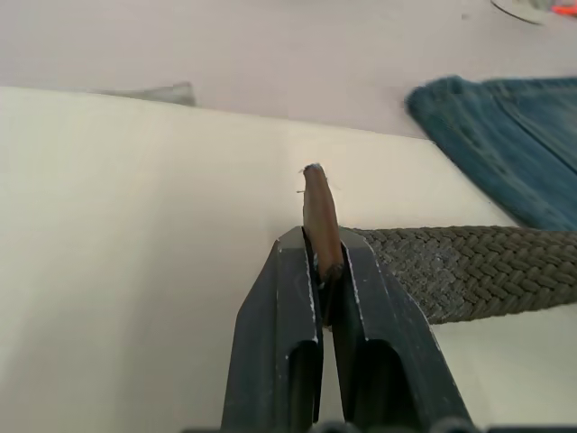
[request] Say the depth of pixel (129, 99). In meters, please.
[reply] 0.141 m
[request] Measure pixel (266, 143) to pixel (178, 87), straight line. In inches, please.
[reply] 2.0 in
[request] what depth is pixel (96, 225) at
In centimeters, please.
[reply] 10.2 cm
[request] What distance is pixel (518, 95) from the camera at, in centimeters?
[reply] 22.3 cm
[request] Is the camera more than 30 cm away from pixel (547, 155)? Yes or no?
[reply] No
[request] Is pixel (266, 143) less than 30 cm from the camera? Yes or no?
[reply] Yes
